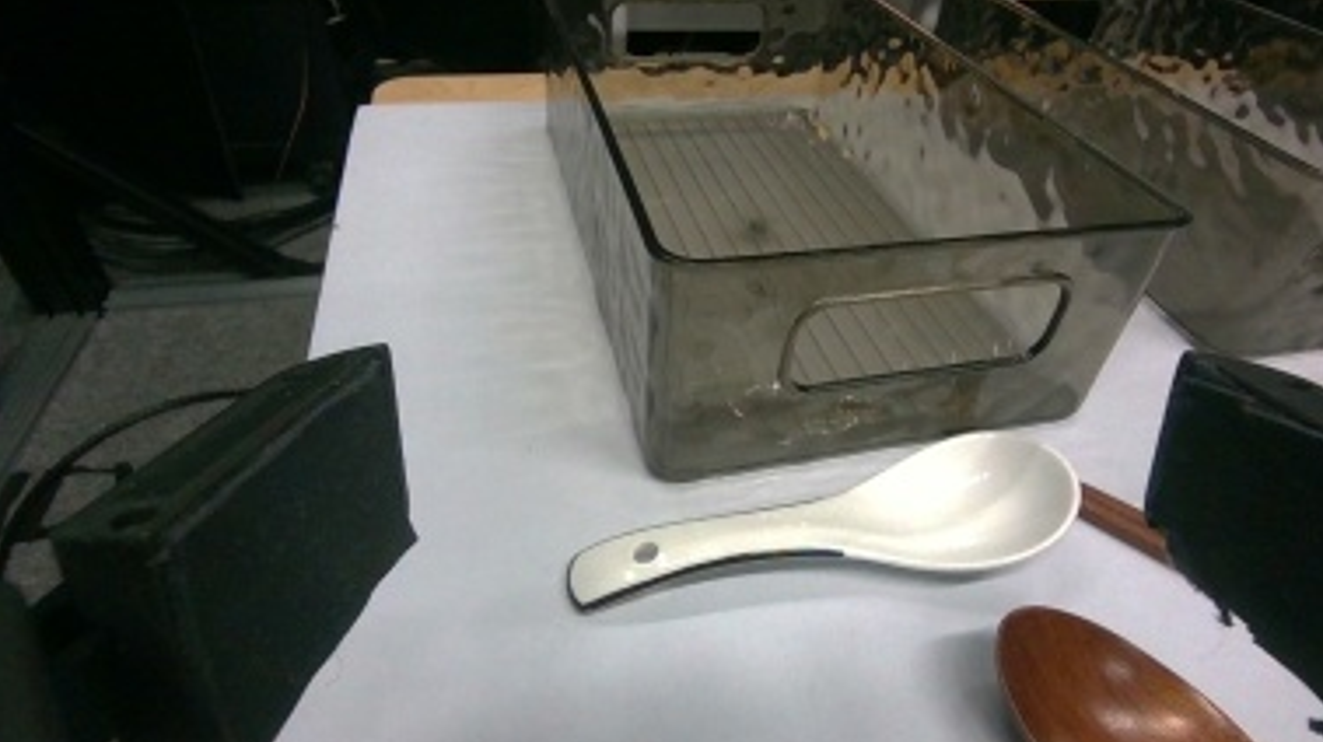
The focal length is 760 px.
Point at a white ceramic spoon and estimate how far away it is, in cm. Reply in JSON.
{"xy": [873, 523], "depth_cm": 20.1}
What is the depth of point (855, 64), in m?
0.38
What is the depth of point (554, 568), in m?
0.20
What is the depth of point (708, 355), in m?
0.19
